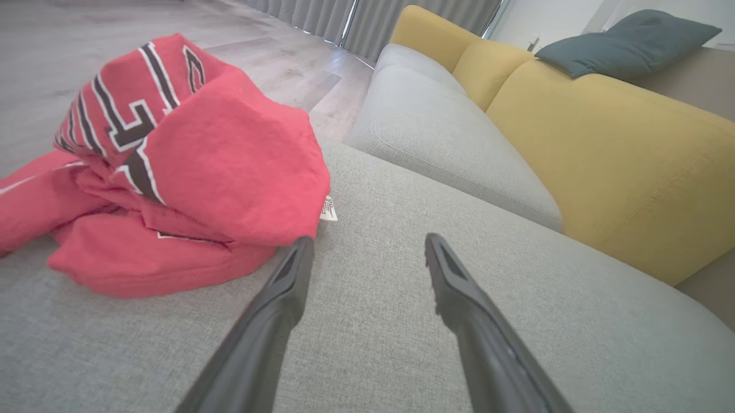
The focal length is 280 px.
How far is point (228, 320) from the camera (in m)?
0.17
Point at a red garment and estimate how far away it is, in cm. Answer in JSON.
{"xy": [195, 188], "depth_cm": 15.7}
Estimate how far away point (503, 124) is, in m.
1.27
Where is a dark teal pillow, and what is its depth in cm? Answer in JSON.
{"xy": [652, 39], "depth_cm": 89.7}
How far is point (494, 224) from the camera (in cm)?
39.6
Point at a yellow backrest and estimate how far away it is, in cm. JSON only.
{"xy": [626, 151], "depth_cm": 64.4}
